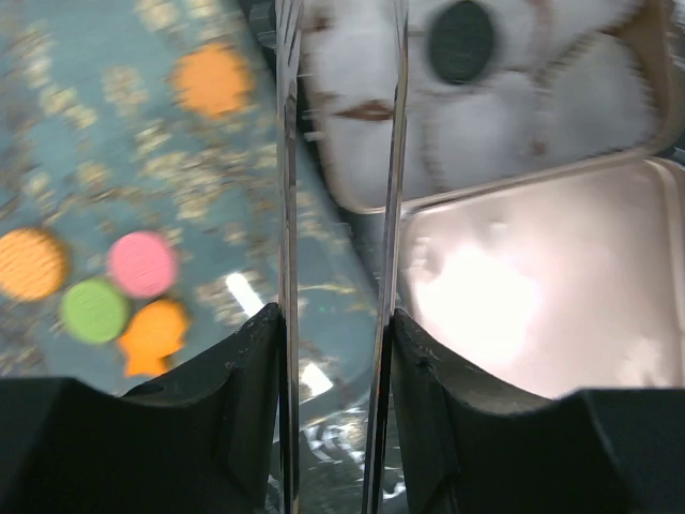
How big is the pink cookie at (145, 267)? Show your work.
Physical span: about 4.6 cm
Opposite edges: (118, 240), (167, 289)
Span in the image = sqrt((167 - 118)^2 + (289 - 240)^2) = 69 px
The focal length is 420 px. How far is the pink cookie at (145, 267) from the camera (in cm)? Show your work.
Distance from the camera = focal length * physical span / span in the image = 420 * 4.6 / 69 = 28.0 cm
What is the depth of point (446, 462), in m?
0.071
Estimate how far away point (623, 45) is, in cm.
23.9
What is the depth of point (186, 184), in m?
0.275
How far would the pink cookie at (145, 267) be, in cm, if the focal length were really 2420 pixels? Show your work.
Distance from the camera = focal length * physical span / span in the image = 2420 * 4.6 / 69 = 161.3 cm
